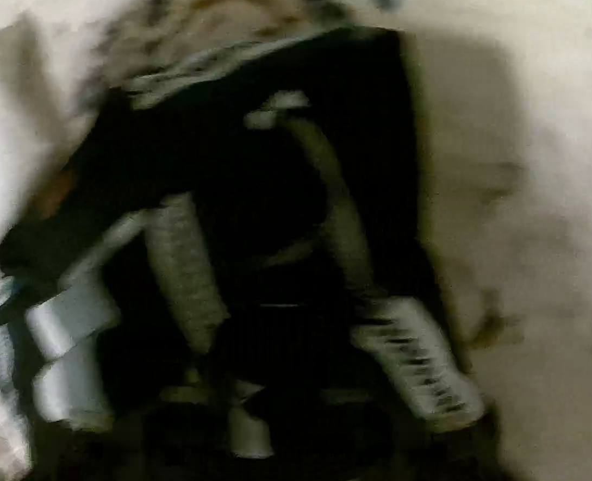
Please identify which of point (338,11) and point (86,23) is nearest the camera.
point (338,11)

Q: distance between point (129,14) and point (338,11) in inches? Just the number.
5.6

How far into the scene is point (139,45), counting from the camera in inches? Just the number.
6.8

Please tell me the depth of point (106,57) as seen from the camera. Give it in inches. Just the number.
7.1

Checking: how far is point (129,14) from my camera right now in inches? Just the number.
6.7

Estimate the camera's range to point (43,112). Give it in inches. Just the number.
7.5

please estimate depth for point (150,35)
Give it in inches. Just the number.
6.7

